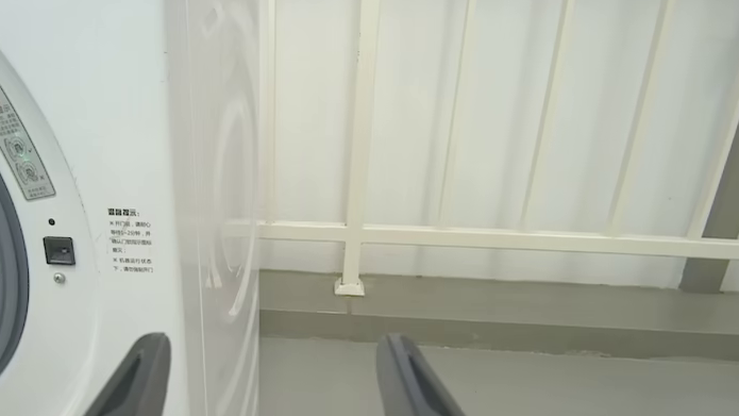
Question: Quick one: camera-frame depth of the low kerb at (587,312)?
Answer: Relative to the camera, the low kerb at (587,312) sits at a depth of 1.35 metres.

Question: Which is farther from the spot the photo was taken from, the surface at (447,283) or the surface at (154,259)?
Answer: In terms of distance to the camera, between the surface at (447,283) and the surface at (154,259) the larger belongs to the surface at (447,283).

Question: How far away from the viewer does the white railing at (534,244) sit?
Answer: The camera is separated from the white railing at (534,244) by 1.38 metres.

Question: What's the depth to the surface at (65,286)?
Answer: From the viewpoint of this photo, the surface at (65,286) is 0.36 metres away.

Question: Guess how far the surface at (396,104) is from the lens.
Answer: The distance from the camera to the surface at (396,104) is 1.36 metres.

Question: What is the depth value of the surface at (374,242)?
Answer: The z-distance from the camera to the surface at (374,242) is 1.34 metres.

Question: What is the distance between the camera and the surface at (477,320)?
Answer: The surface at (477,320) sits 1.25 metres from the camera.

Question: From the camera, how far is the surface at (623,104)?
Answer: From where the picture was taken, the surface at (623,104) is about 1.39 metres away.

